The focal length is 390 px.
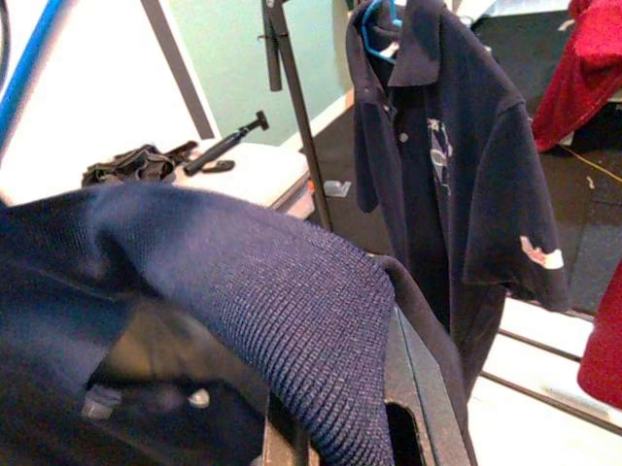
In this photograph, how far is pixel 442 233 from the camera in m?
0.655

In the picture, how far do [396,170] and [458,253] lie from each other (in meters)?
0.176

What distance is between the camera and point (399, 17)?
52.3 centimetres

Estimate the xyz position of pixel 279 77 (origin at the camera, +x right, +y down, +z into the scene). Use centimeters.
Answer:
(-4.3, -22.3, 58.0)

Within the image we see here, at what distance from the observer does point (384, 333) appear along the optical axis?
0.072 m

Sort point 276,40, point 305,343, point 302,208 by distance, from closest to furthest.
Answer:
point 305,343 < point 276,40 < point 302,208

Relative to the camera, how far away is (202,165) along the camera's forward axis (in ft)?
4.412

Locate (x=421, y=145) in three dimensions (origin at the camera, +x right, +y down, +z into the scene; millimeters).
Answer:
(168, -122, 581)

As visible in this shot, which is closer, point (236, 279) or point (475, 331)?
point (236, 279)

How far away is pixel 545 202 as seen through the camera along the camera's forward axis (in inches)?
16.00

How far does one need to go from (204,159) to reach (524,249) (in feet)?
3.681

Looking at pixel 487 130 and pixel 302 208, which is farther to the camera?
pixel 302 208

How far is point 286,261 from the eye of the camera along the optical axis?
0.073 m

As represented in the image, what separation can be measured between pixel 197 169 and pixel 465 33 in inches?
42.20

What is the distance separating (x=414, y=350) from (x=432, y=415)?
0.011 meters

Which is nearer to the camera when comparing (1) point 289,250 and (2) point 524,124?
(1) point 289,250

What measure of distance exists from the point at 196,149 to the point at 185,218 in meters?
1.476

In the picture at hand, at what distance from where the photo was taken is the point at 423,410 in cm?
6.5

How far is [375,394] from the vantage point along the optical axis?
65mm

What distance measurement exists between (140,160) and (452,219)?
106.7cm

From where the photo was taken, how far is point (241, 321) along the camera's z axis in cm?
6.9

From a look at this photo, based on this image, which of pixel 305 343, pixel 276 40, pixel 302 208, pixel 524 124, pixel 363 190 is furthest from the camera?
pixel 302 208

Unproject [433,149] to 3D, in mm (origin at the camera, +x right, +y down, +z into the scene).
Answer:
(177, -110, 549)
